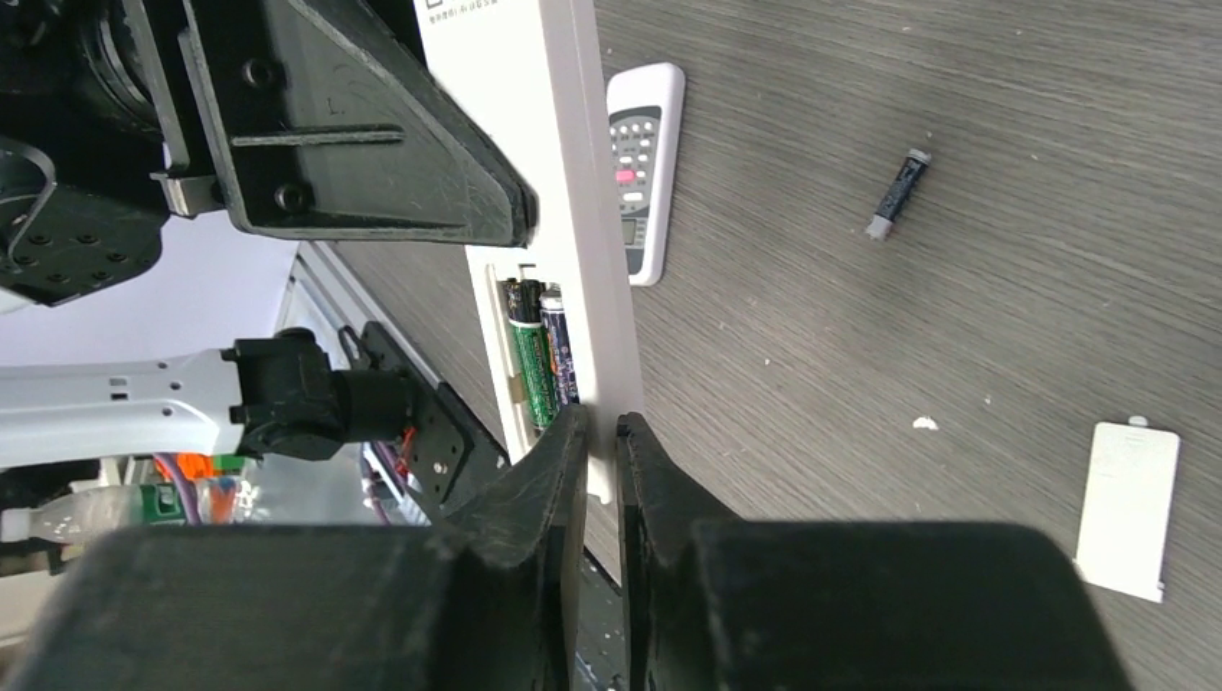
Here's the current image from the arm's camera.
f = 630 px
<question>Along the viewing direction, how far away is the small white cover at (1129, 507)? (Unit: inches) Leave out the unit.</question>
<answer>9.0</answer>
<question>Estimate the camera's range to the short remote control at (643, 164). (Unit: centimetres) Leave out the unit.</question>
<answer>37.4</answer>
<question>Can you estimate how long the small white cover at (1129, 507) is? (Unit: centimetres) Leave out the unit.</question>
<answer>6.6</answer>
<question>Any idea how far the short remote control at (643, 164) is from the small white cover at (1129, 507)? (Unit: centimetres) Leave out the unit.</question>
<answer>28.2</answer>
